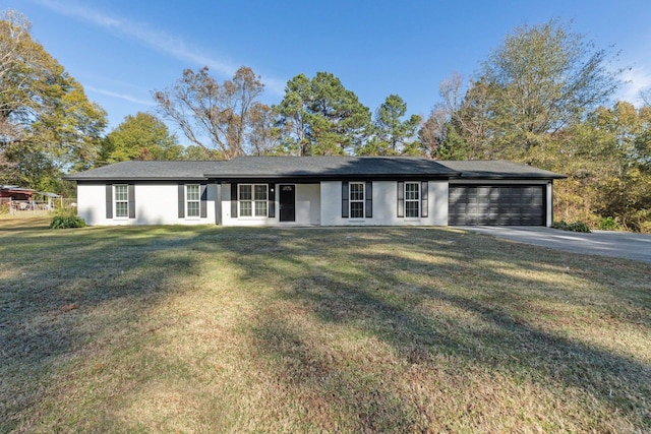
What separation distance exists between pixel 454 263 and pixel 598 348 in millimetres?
3277

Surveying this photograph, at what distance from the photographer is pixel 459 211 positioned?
1395 centimetres

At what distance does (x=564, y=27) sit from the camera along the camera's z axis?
1814 centimetres

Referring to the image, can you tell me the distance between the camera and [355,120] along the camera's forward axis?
27703mm

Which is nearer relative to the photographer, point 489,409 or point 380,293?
point 489,409

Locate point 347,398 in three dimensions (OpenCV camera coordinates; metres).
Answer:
(0.13, 1.12, 1.87)

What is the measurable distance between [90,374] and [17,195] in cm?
4899

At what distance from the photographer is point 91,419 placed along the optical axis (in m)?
1.70

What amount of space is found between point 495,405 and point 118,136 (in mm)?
40391

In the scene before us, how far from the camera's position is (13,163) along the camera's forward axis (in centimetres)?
2202

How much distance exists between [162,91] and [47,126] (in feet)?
29.3

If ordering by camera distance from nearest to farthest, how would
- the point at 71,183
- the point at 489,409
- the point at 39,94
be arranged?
the point at 489,409 → the point at 39,94 → the point at 71,183

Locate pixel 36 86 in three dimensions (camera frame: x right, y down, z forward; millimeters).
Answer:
(-21512, -9678, 22688)

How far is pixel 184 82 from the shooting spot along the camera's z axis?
26688 mm

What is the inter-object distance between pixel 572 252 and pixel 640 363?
5.78 meters

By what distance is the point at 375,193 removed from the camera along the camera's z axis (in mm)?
13398

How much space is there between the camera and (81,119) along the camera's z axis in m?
26.5

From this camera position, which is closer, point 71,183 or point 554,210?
point 554,210

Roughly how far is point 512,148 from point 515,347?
20826 mm

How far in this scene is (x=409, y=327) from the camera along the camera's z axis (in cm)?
292

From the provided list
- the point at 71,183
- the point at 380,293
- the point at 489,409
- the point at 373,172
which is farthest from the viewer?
the point at 71,183

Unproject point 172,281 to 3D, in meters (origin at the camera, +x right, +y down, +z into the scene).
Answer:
(-2.27, 0.95, 4.53)

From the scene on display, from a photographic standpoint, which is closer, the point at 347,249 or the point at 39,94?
the point at 347,249
